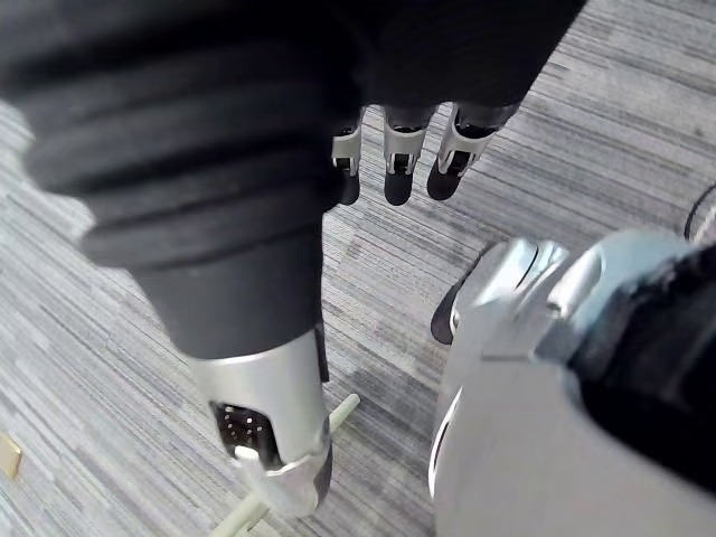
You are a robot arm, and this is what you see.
How far off is the surface at (x=405, y=45) from whoever took this picture?
a. 0.021 metres
b. 0.012 metres
c. 0.066 metres
d. 0.037 metres

c

In the actual world, the surface at (x=405, y=45) is how far from the surface at (x=131, y=433)?
a. 0.634 metres
b. 0.990 metres

b

How far away from the viewer does the surface at (x=526, y=501) sit?
a. 0.094 metres
b. 0.042 metres
c. 0.063 metres
d. 0.028 metres

a

